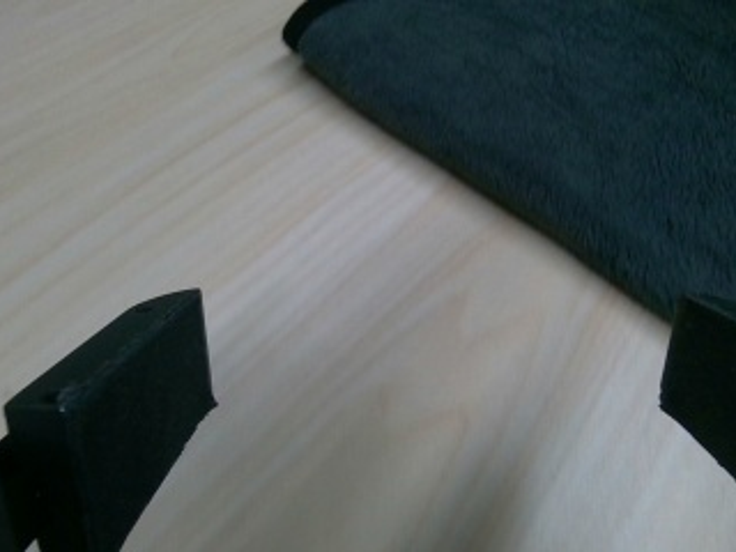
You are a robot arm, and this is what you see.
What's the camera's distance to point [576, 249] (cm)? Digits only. 16.6
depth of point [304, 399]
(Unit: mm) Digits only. 142
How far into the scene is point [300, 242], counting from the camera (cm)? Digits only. 17.0
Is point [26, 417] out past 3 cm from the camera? yes
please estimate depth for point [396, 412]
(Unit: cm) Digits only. 14.0
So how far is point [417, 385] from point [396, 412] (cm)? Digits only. 1.0
